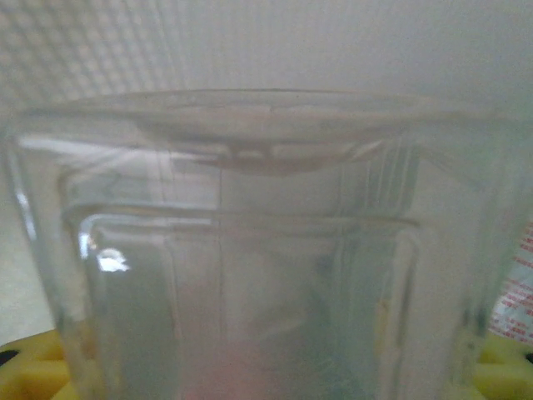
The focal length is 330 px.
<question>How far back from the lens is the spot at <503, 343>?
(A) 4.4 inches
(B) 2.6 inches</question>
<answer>B</answer>
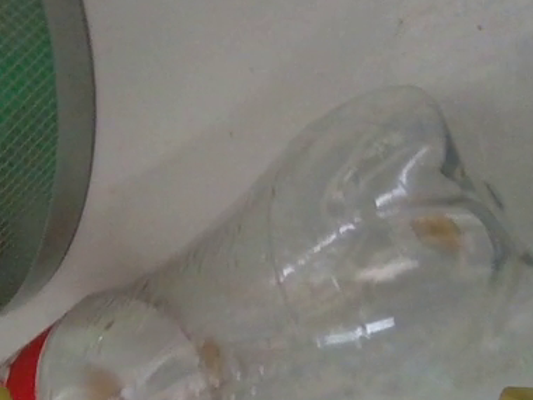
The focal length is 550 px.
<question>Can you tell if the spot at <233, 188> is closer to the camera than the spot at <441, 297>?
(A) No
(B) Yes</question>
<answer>A</answer>
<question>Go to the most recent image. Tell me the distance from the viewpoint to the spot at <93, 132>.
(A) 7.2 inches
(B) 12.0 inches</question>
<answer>A</answer>
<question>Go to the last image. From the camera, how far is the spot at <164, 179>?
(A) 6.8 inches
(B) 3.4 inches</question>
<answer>A</answer>
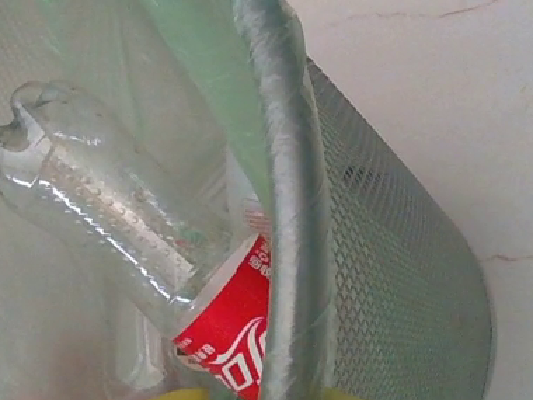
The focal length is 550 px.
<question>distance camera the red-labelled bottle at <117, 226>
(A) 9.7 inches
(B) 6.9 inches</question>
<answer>A</answer>
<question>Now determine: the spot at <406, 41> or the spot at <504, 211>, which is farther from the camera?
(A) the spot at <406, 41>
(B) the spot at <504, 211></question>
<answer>A</answer>
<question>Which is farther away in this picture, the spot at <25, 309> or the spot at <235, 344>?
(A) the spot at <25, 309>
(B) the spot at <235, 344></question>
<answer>A</answer>
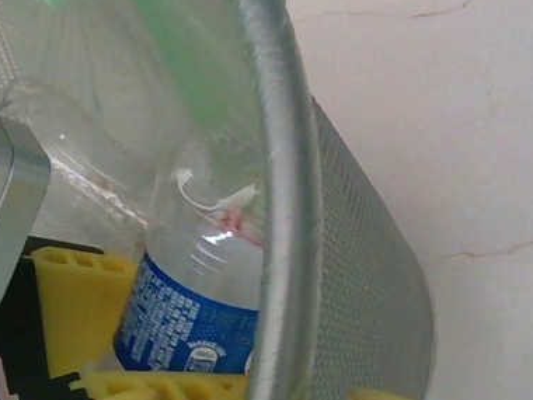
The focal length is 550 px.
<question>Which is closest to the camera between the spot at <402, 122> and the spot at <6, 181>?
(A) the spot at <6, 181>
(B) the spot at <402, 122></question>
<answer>A</answer>
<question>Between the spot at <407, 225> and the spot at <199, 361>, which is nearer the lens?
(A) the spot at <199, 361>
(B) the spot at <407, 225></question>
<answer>A</answer>
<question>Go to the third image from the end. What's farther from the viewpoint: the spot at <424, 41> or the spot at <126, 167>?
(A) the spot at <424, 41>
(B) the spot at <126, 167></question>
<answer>B</answer>
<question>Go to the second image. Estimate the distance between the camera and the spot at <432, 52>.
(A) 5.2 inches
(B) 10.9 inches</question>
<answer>A</answer>
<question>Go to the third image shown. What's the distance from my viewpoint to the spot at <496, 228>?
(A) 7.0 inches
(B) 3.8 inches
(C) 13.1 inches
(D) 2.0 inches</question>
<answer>C</answer>
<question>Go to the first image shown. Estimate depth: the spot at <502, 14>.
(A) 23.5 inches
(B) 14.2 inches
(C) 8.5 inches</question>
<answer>C</answer>
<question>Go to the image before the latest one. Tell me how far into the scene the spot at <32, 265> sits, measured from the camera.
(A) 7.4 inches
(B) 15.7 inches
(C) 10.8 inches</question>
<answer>C</answer>
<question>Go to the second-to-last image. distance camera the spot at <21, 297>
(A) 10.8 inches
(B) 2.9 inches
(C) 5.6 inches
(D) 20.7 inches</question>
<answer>A</answer>
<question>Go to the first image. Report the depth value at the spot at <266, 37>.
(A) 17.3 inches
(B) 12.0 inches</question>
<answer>B</answer>
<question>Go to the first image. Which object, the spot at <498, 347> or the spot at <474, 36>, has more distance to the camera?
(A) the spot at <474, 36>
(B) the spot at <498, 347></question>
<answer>A</answer>
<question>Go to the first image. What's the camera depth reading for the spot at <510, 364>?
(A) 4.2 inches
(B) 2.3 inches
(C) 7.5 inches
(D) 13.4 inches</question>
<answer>B</answer>
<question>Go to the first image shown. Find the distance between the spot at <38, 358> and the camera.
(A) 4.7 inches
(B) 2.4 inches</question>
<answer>B</answer>
